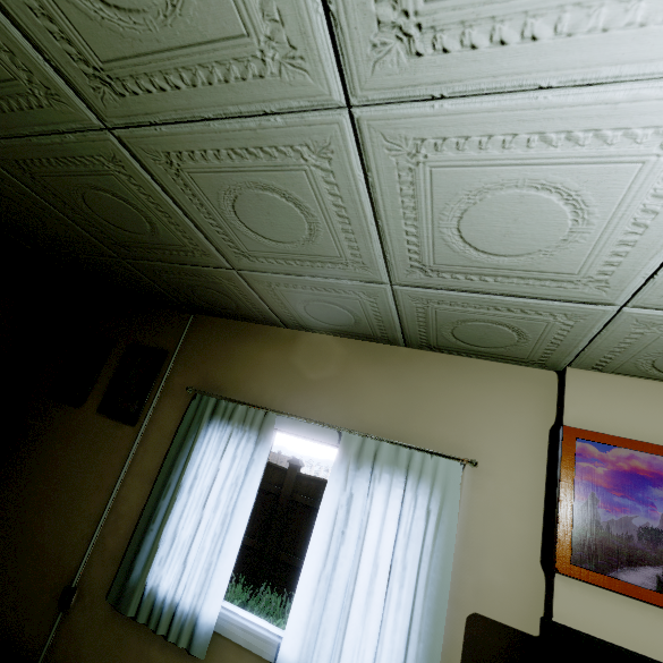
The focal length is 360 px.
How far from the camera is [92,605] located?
2561mm

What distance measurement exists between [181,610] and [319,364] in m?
1.86

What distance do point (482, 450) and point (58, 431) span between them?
361 centimetres

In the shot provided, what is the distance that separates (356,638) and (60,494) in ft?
8.63

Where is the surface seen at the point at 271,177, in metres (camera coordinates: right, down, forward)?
(-0.24, -0.60, 1.41)

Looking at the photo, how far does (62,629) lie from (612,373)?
407cm

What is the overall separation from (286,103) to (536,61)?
66cm

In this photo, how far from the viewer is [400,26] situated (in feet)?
2.74

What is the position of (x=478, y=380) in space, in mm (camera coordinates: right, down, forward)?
(1000, 330, 2498)

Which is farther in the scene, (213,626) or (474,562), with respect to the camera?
(213,626)

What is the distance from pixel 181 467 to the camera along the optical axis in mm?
2747

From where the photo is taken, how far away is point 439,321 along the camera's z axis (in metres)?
2.17

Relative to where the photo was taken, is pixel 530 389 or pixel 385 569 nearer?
pixel 385 569

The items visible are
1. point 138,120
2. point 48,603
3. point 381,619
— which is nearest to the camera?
point 138,120

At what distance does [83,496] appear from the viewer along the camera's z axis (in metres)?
2.94

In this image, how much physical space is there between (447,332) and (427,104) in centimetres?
152

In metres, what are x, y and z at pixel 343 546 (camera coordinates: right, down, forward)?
(0.07, 1.33, 2.25)

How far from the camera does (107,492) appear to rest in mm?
2897

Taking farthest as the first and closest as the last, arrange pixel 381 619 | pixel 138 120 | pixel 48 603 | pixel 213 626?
pixel 48 603 → pixel 213 626 → pixel 381 619 → pixel 138 120

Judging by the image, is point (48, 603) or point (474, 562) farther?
point (48, 603)

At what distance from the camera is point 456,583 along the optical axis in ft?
6.83

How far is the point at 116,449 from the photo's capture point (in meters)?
3.04

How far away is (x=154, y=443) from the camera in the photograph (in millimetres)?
2963
